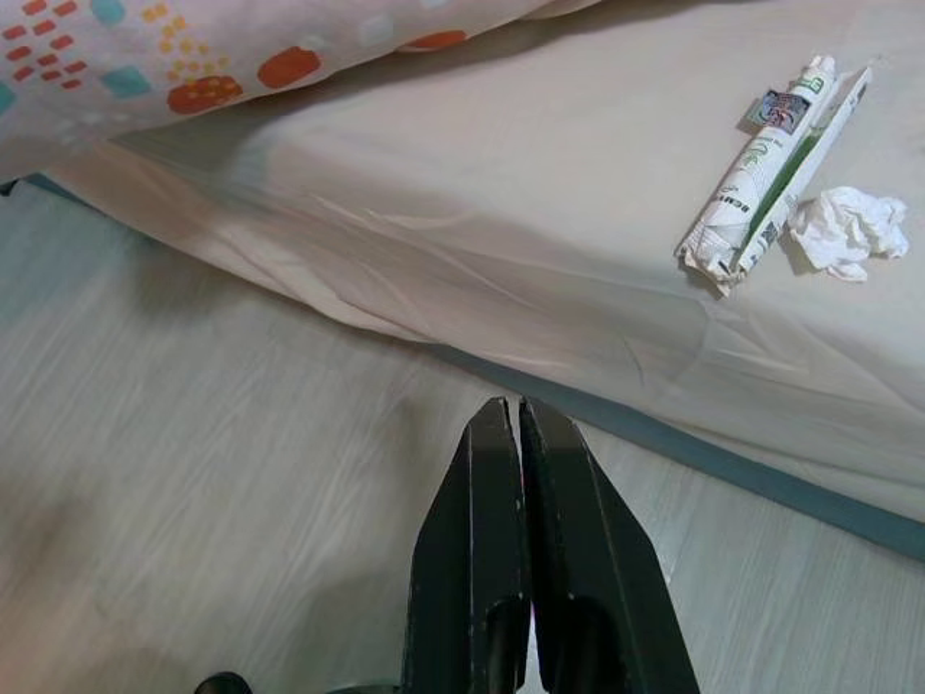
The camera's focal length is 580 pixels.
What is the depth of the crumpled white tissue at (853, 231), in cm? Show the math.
Real size ≈ 3.7 cm
Opposite edges: (827, 190), (871, 258)
Size in the image = √((871 - 827)² + (258 - 190)²) = 81 px
Depth = focal length × real size / size in the image = 580 × 3.7 / 81 = 26.5 cm
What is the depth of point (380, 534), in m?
0.67
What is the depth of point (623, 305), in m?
0.32
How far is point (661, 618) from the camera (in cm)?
6.5
